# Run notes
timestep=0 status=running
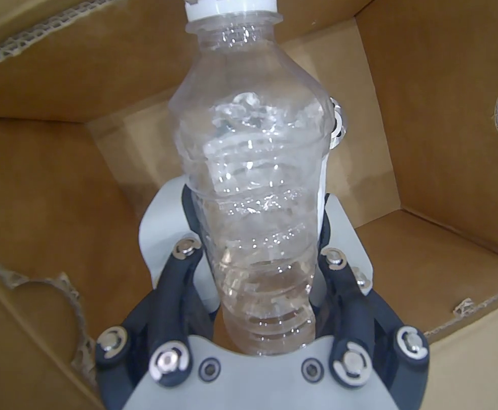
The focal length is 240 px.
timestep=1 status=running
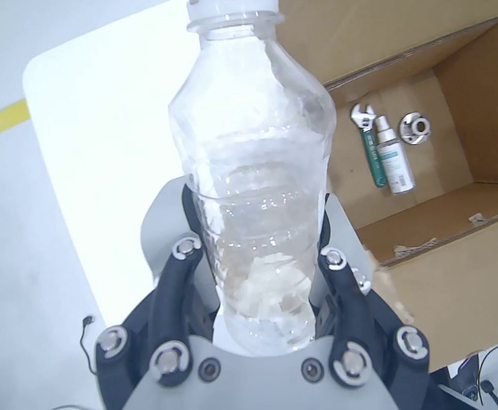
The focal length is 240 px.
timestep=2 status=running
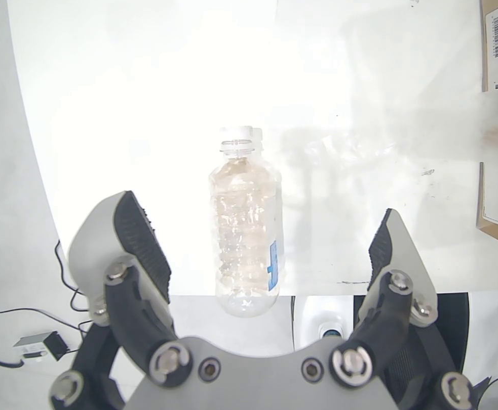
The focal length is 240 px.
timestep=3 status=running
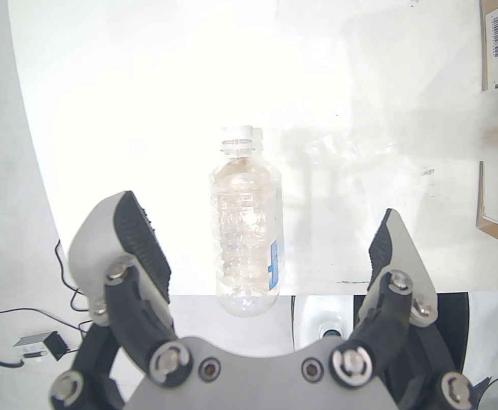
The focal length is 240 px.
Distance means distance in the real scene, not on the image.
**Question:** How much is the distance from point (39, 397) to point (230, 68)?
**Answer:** roughly 80.3 inches

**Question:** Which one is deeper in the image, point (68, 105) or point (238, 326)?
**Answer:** point (238, 326)

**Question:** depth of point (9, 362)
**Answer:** roughly 49.9 inches

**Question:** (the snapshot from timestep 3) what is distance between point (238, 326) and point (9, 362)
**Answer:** roughly 52.2 inches

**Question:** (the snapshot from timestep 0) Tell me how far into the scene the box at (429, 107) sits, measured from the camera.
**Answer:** roughly 7.9 inches

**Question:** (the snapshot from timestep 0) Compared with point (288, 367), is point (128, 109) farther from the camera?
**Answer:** yes

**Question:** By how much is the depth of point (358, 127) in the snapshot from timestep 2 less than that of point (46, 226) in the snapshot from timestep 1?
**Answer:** 36.5 inches

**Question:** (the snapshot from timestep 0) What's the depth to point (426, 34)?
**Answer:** roughly 6.9 inches

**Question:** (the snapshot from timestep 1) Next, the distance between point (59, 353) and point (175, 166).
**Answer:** roughly 52.6 inches

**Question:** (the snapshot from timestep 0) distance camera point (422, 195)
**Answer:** roughly 10.0 inches

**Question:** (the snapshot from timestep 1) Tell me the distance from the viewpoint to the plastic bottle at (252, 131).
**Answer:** roughly 3.4 inches

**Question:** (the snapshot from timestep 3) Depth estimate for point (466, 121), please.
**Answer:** roughly 8.5 inches

